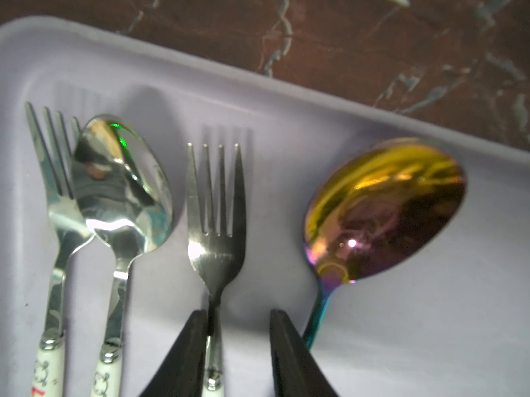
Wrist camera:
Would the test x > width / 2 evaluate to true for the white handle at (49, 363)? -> no
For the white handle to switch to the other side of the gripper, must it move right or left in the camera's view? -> right
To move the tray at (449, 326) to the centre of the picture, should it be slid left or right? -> left
